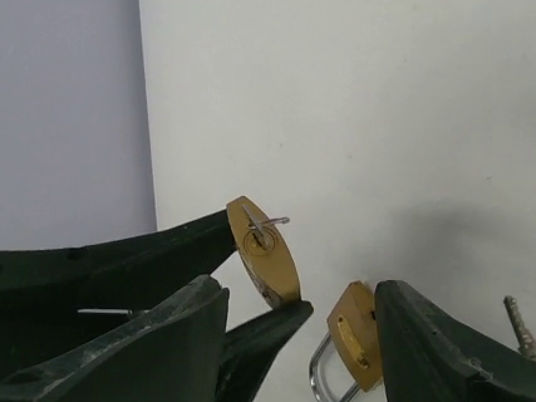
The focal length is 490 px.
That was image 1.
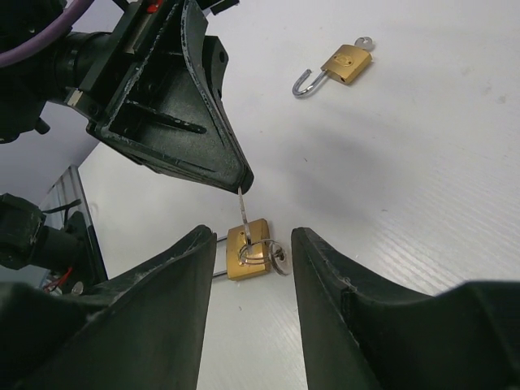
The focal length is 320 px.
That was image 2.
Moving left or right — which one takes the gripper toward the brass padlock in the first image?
Right
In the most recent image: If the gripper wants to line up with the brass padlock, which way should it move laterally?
Right
